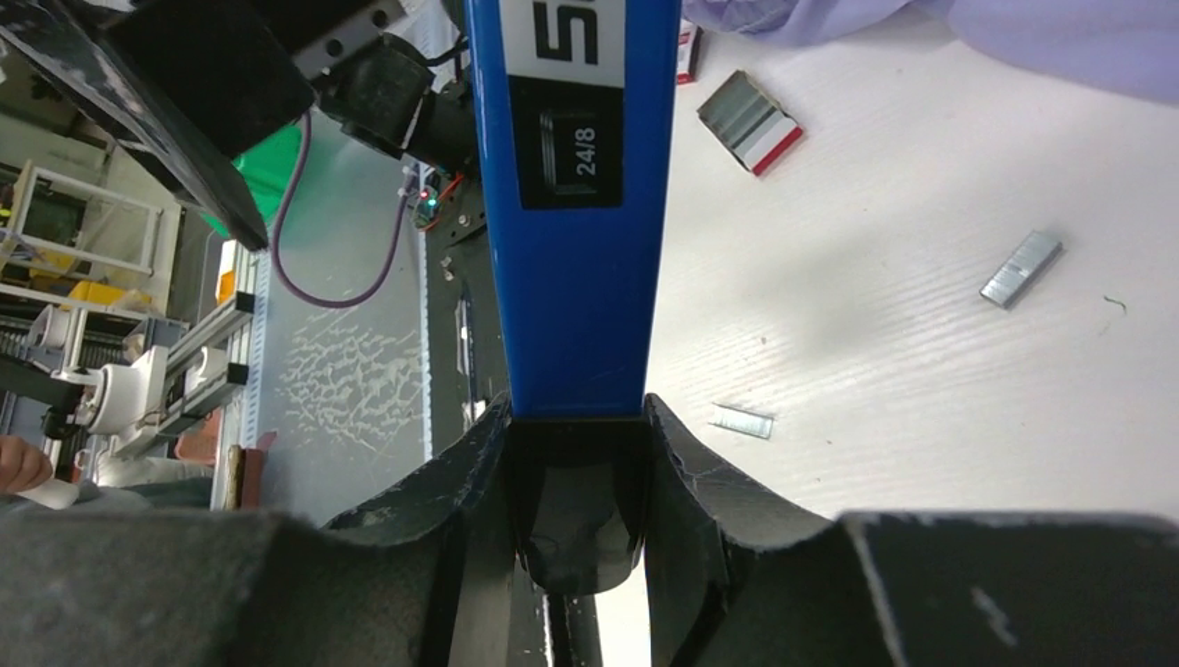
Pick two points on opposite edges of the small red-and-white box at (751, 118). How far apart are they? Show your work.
Physical span ≈ 4.2 cm
Endpoints: (723, 146), (773, 99)
Apparent span = √((773 − 723)² + (146 − 99)²) = 69 px
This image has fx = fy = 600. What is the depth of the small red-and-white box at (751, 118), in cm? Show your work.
Distance from the camera = focal length × physical span ÷ apparent span = 600 × 4.2 ÷ 69 = 36.5 cm
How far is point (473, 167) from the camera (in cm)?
56.3
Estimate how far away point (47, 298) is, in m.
3.201
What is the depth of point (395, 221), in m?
0.635
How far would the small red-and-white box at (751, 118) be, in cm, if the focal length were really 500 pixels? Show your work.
Distance from the camera = focal length × physical span ÷ apparent span = 500 × 4.2 ÷ 69 = 30.4 cm
